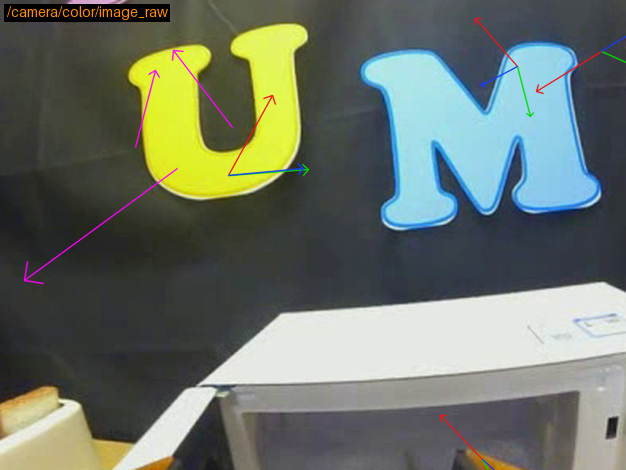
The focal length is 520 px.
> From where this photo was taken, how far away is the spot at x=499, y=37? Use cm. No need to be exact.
~74 cm.
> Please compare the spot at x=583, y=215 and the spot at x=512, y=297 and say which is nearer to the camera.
The spot at x=512, y=297.
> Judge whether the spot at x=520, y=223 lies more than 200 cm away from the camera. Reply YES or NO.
NO.
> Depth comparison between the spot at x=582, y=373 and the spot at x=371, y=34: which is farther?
The spot at x=371, y=34.
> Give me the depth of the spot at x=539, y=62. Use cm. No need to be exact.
~72 cm.
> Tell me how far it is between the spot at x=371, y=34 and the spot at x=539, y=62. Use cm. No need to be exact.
~27 cm.
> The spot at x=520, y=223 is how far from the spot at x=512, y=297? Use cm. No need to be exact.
~25 cm.
